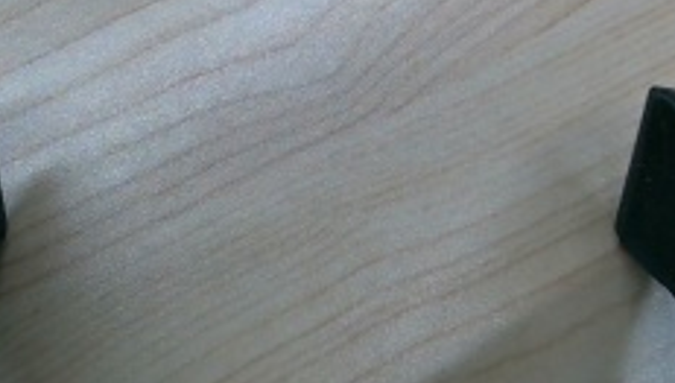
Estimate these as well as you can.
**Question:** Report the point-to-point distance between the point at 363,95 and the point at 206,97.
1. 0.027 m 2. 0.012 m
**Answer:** 1

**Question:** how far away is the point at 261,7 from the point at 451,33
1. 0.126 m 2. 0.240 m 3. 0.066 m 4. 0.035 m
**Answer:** 4

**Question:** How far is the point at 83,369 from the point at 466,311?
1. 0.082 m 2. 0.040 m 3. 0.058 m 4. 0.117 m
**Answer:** 3

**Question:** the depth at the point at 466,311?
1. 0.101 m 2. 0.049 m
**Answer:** 1

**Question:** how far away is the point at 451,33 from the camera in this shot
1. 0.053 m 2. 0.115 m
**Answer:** 2

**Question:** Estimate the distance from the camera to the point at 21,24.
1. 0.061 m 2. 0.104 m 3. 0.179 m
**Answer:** 2

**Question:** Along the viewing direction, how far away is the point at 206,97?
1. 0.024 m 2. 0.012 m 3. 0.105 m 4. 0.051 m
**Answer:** 3

